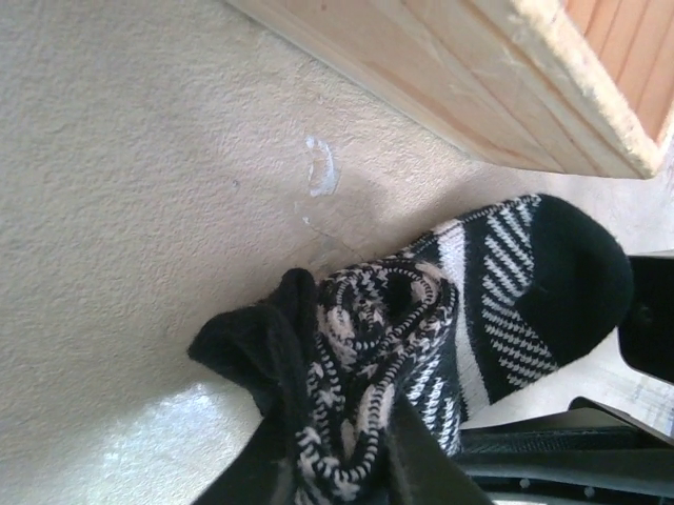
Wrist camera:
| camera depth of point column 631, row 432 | 12.4 cm |
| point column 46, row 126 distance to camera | 6.7 cm |
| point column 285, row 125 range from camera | 9.2 cm |
